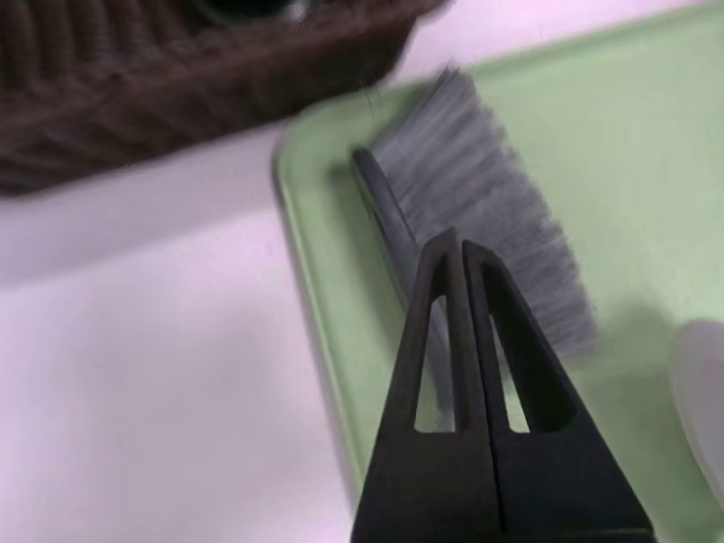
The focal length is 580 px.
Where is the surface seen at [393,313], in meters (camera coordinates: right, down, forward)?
(0.016, 0.021, 0.282)

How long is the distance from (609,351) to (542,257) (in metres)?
0.06

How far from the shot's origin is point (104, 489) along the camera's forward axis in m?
0.27

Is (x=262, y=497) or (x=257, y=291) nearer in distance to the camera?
(x=262, y=497)

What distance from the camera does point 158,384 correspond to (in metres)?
0.29

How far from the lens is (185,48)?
0.731 feet

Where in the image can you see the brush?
(487, 181)

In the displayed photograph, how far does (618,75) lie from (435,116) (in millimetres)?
122

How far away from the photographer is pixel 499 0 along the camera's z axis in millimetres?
339

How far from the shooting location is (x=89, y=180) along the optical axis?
1.077 ft

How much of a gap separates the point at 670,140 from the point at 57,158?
0.31 m

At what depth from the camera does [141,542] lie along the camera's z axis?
0.26 metres

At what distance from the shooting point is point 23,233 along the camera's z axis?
1.059ft

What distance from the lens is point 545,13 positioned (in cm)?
33.2

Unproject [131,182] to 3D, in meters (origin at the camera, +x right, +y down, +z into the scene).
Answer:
(-0.123, -0.048, 0.324)

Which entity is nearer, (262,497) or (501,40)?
(262,497)

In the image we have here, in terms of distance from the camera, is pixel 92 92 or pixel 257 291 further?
pixel 257 291

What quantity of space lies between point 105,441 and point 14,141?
138mm
